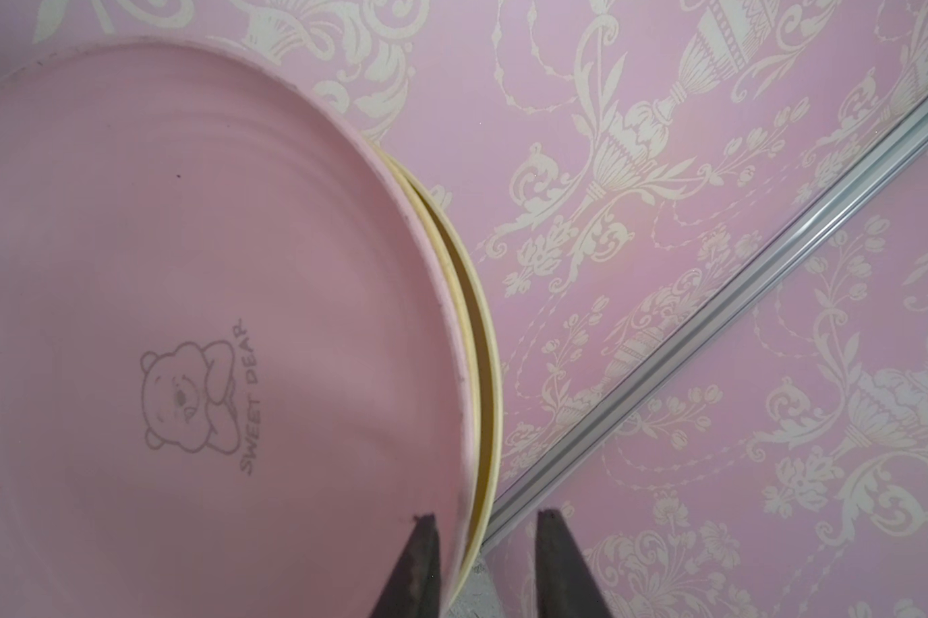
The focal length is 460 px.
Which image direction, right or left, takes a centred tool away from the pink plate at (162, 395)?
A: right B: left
A
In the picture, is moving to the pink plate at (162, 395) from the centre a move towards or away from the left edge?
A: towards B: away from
A
